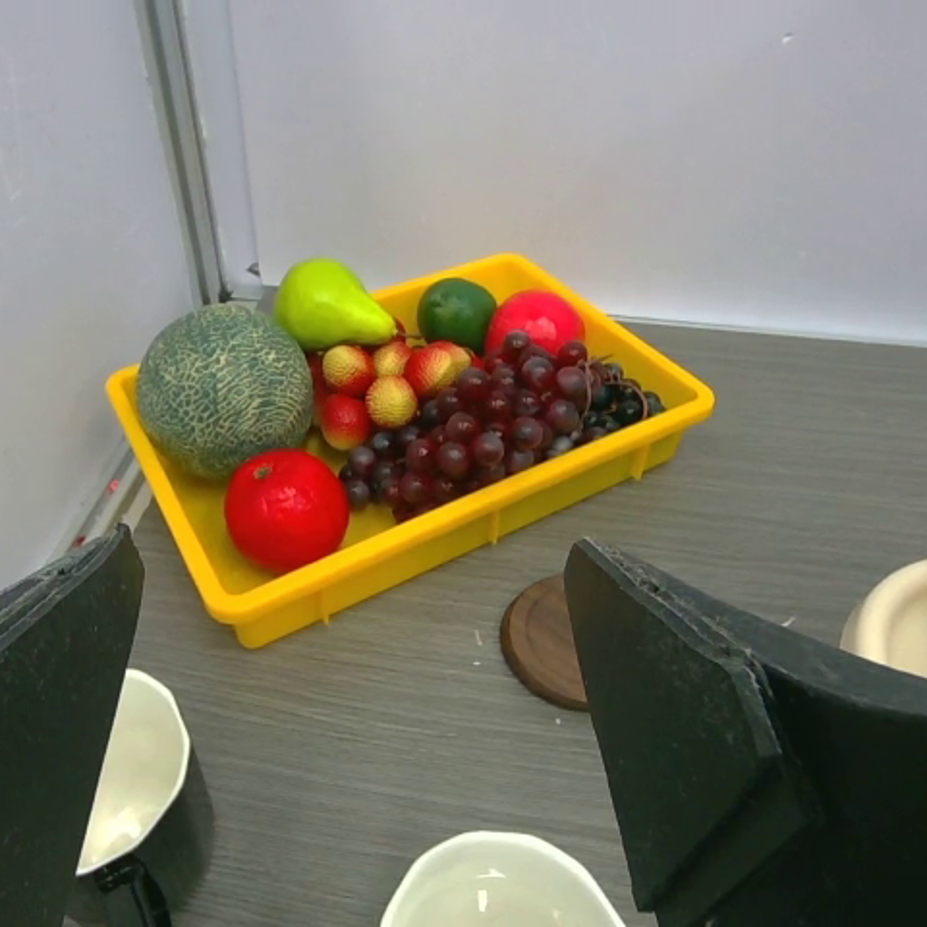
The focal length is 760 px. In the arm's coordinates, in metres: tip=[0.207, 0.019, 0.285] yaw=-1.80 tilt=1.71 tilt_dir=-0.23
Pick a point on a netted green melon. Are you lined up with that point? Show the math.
Netted green melon: pixel (224, 385)
Going straight down, the gripper lands: below the picture
Error right in the picture ≈ -0.088 m
Error up in the picture ≈ 0.286 m
Picture right, in the arm's axes = (cos(yaw), sin(yaw)) = (cos(-1.80), sin(-1.80)) = (-0.227, -0.974)
Picture up, in the arm's axes = (-sin(yaw), cos(yaw)) = (0.974, -0.227)
Move = error right × picture right + error up × picture up = -0.088 × (-0.227, -0.974) + 0.286 × (0.974, -0.227) = (0.299, 0.021) m
New position = tip + move = (0.207, 0.019) + (0.299, 0.021) = (0.506, 0.040) m
Length of the move = √(0.299² + 0.021²) = 0.300 m
Lined up (within 0.02 m)? 0.300 ≥ 0.02, so no
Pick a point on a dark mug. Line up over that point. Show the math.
Dark mug: pixel (143, 864)
Going straight down, the gripper lands: below the picture
Error right in the picture ≈ -0.086 m
Error up in the picture ≈ 0.012 m
Picture right, in the arm's axes = (cos(yaw), sin(yaw)) = (cos(-1.80), sin(-1.80)) = (-0.227, -0.974)
Picture up, in the arm's axes = (-sin(yaw), cos(yaw)) = (0.974, -0.227)
Move = error right × picture right + error up × picture up = -0.086 × (-0.227, -0.974) + 0.012 × (0.974, -0.227) = (0.031, 0.081) m
New position = tip + move = (0.207, 0.019) + (0.031, 0.081) = (0.238, 0.100) m
Length of the move = √(0.031² + 0.081²) = 0.087 m
Lined up already (within 0.02 m)? 0.087 ≥ 0.02, so no
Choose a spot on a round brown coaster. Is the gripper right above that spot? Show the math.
Round brown coaster: pixel (537, 638)
Going straight down, the gripper lands: below the picture
Error right in the picture ≈ 0.096 m
Error up in the picture ≈ 0.160 m
Picture right, in the arm's axes = (cos(yaw), sin(yaw)) = (cos(-1.80), sin(-1.80)) = (-0.227, -0.974)
Picture up, in the arm's axes = (-sin(yaw), cos(yaw)) = (0.974, -0.227)
Move = error right × picture right + error up × picture up = 0.096 × (-0.227, -0.974) + 0.160 × (0.974, -0.227) = (0.134, -0.130) m
New position = tip + move = (0.207, 0.019) + (0.134, -0.130) = (0.341, -0.111) m
Length of the move = √(0.134² + (-0.130)²) = 0.187 m
Lined up (within 0.02 m)? 0.187 ≥ 0.02, so no
